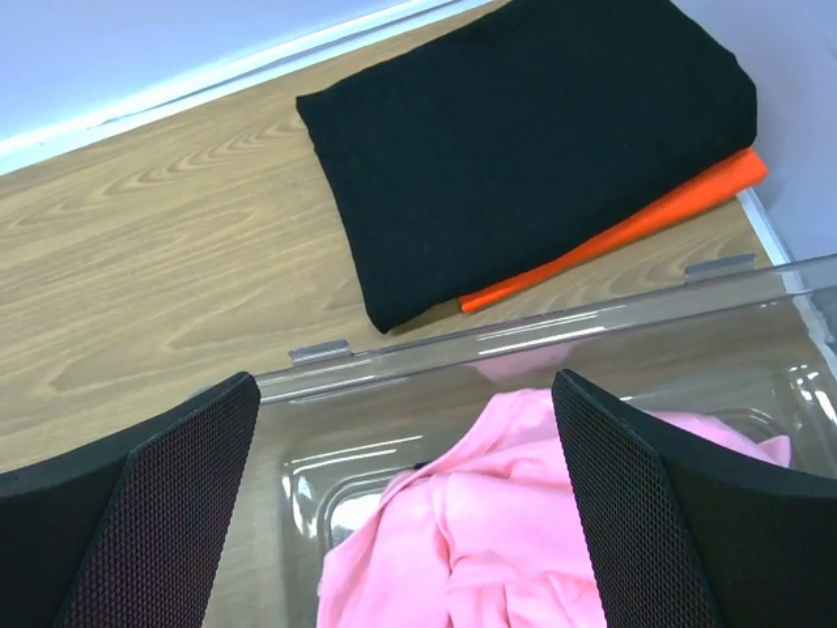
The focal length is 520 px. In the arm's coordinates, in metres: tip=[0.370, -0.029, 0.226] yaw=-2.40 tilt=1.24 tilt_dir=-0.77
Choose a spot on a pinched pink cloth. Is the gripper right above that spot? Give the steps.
Pinched pink cloth: at (472, 542)
Going straight down, the gripper lands at: (465, 453)
Gap right in the image ≈ 0.003 m
Gap up in the image ≈ -0.050 m
Image right, in the arm's axes = (cos(yaw), sin(yaw)) = (cos(-2.40), sin(-2.40)) = (-0.737, -0.675)
Image up, in the arm's axes = (-sin(yaw), cos(yaw)) = (0.675, -0.737)
Move = gap right · image right + gap up · image up = 0.003 · (-0.737, -0.675) + (-0.050) · (0.675, -0.737) = (-0.036, 0.035) m
Goal = tip + move = (0.370, -0.029) + (-0.036, 0.035) = (0.334, 0.006) m
Distance to move = √((-0.036)² + 0.035²) = 0.050 m
Lined up (within 0.02 m)? 0.050 ≥ 0.02, so no
